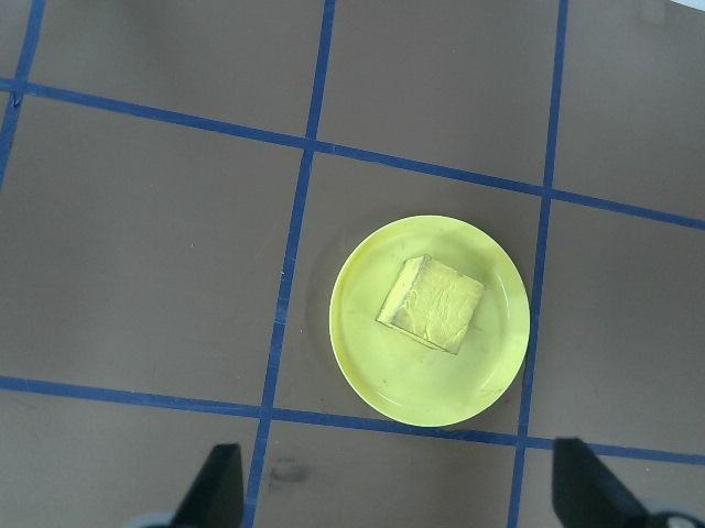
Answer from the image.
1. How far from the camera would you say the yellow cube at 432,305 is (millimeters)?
401 millimeters
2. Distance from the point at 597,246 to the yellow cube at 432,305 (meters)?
0.211 meters
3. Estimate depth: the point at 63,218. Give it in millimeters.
411 millimeters
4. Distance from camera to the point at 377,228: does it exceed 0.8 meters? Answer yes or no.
no
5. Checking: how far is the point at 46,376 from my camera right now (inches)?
15.7 inches
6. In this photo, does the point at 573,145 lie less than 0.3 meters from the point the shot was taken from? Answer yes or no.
no
